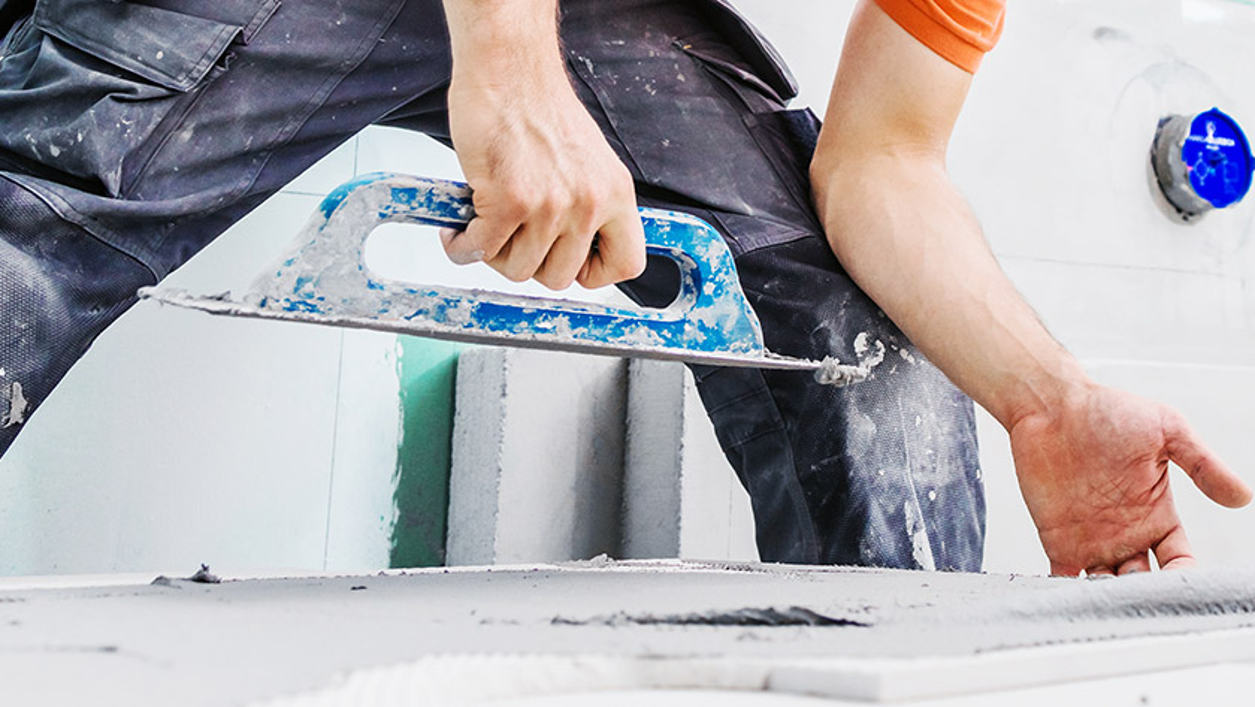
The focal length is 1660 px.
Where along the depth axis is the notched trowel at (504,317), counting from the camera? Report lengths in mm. 1027mm
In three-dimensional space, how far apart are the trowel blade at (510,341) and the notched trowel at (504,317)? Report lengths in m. 0.027m
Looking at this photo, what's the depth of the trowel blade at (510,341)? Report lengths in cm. 105.0cm
